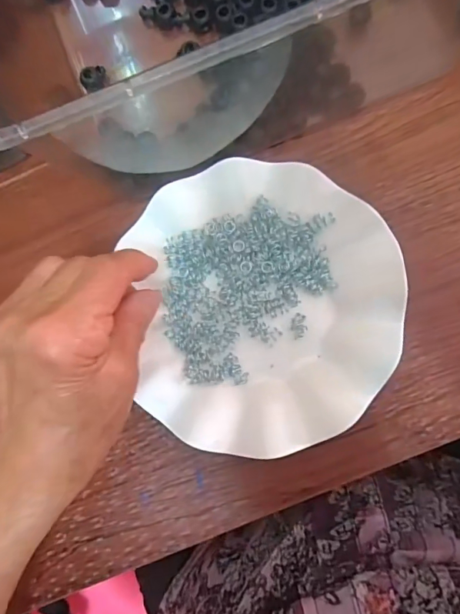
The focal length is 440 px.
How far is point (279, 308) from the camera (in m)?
0.28
